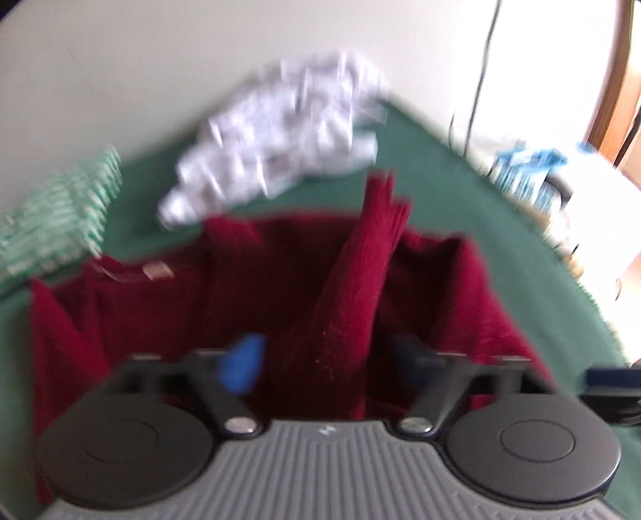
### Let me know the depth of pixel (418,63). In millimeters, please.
430

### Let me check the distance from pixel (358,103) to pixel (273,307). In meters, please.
0.329

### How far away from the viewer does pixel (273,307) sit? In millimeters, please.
202

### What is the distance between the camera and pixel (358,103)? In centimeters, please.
38.2

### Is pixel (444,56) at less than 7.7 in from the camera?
No

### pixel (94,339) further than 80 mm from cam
Yes

